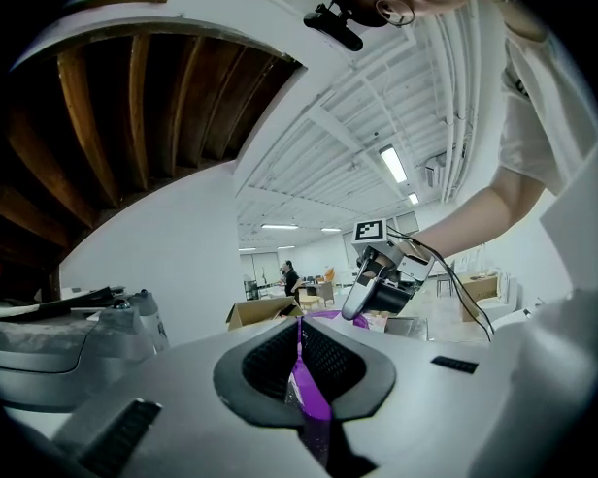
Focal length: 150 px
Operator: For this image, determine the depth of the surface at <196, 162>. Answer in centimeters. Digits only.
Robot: 114.8
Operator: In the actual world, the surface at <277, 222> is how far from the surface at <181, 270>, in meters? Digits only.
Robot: 3.076
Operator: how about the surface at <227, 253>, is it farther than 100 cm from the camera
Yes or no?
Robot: Yes.
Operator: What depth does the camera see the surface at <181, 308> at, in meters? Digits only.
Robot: 0.993
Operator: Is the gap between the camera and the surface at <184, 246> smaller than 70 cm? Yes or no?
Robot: No.
